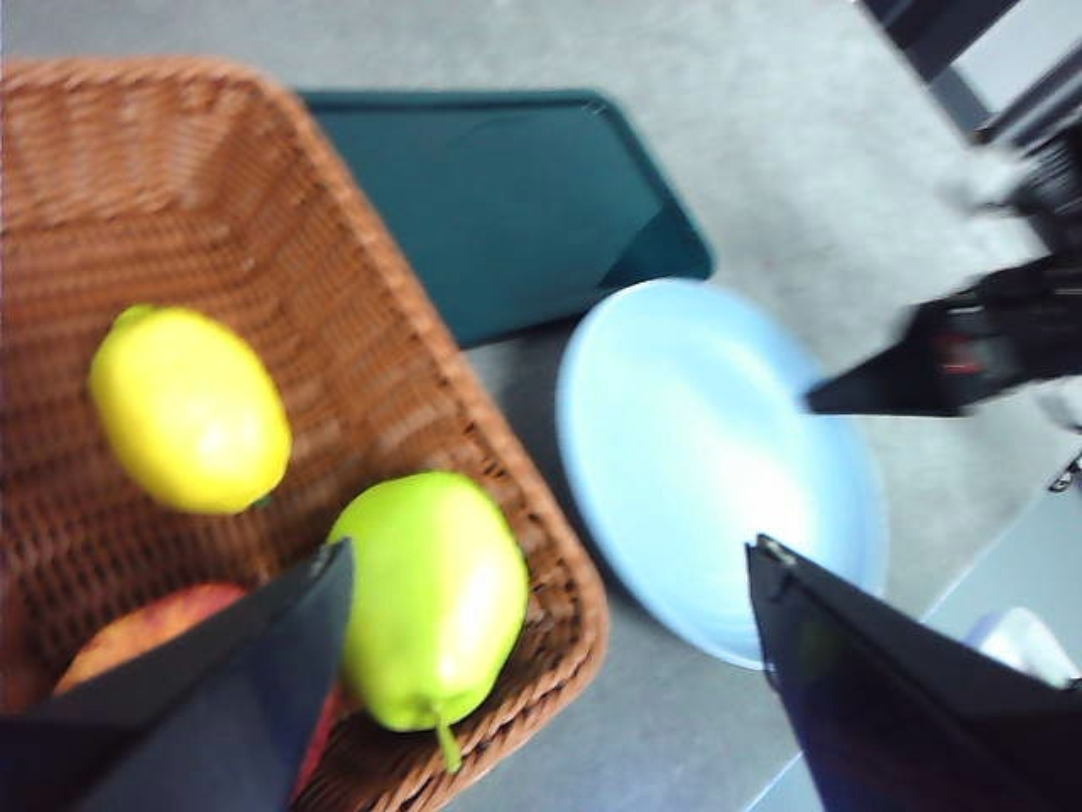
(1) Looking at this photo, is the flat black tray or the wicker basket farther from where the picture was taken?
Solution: the flat black tray
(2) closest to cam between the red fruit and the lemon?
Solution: the red fruit
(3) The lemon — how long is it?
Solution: 0.080 m
